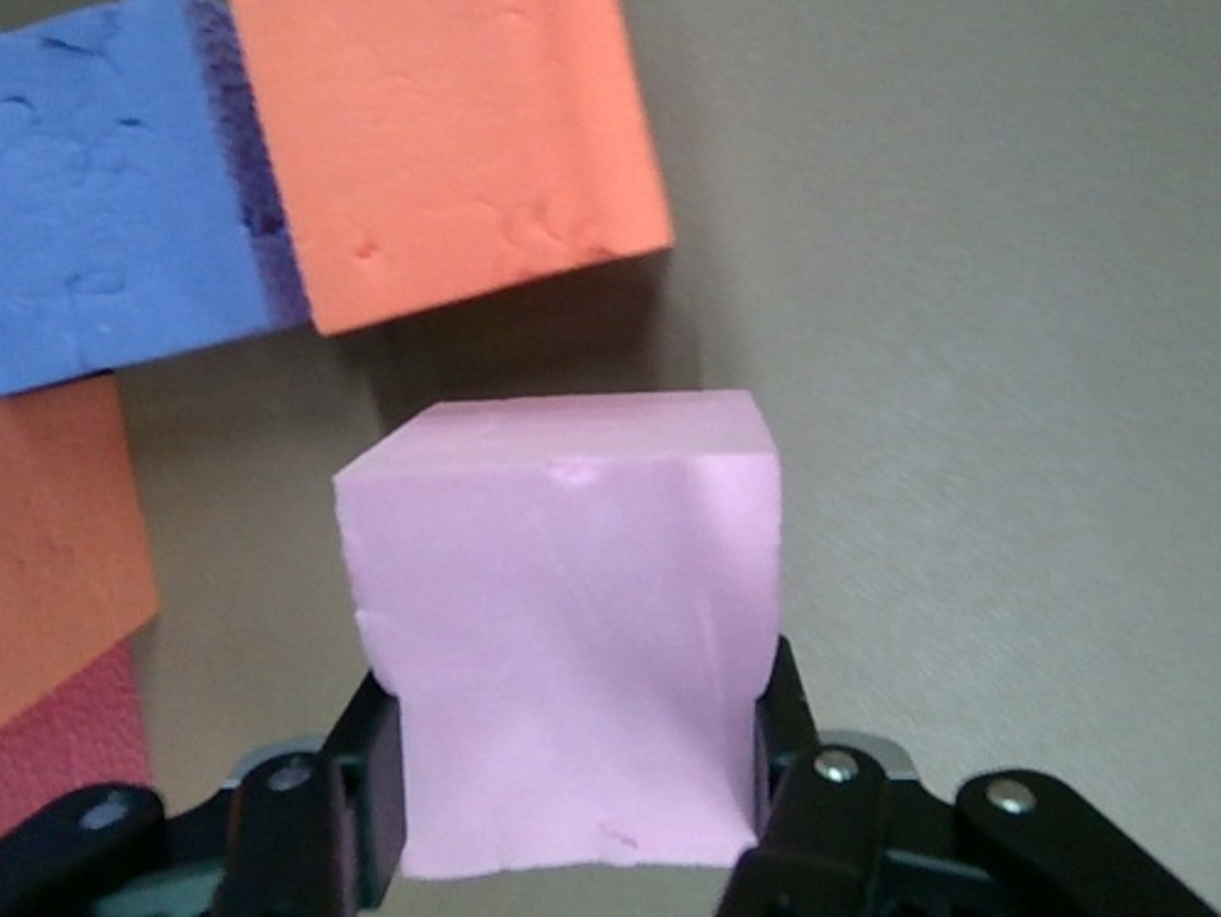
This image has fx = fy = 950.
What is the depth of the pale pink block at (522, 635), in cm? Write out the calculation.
True span ≈ 5.9 cm
Edges: (363, 643), (777, 624)
Span in pixels = √((777 - 363)² + (643 - 624)²) = 414 px
Distance from the camera = focal length · true span / span in pixels = 950 · 5.9 / 414 = 13.5 cm
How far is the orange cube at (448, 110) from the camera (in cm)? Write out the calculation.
True span ≈ 6.1 cm
Edges: (272, 156), (630, 64)
Span in pixels = √((630 - 272)² + (156 - 64)²) = 370 px
Distance from the camera = focal length · true span / span in pixels = 950 · 6.1 / 370 = 15.7 cm
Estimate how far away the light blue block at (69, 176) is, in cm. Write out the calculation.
True span ≈ 5.8 cm
Edges: (31, 27), (119, 366)
Span in pixels = √((119 - 31)² + (366 - 27)²) = 350 px
Distance from the camera = focal length · true span / span in pixels = 950 · 5.8 / 350 = 15.7 cm
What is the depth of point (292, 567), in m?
0.23
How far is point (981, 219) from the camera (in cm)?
21.2
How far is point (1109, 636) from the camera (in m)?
0.22
